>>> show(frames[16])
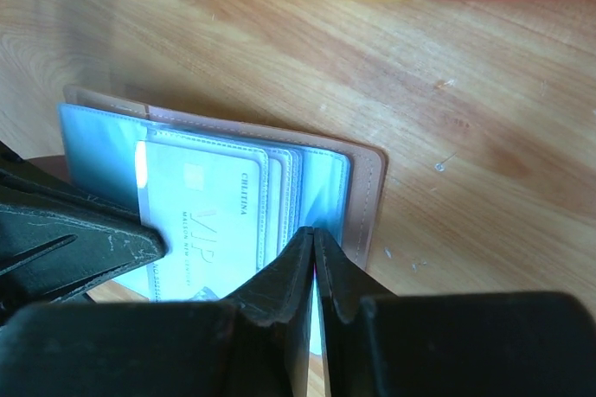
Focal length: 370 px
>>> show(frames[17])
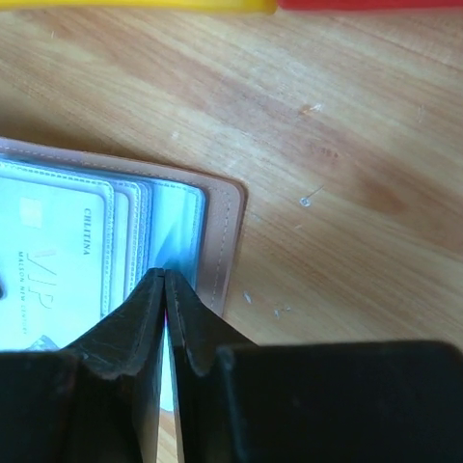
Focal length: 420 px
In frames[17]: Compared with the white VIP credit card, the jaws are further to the right in the image.
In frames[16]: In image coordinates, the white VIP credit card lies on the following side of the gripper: left.
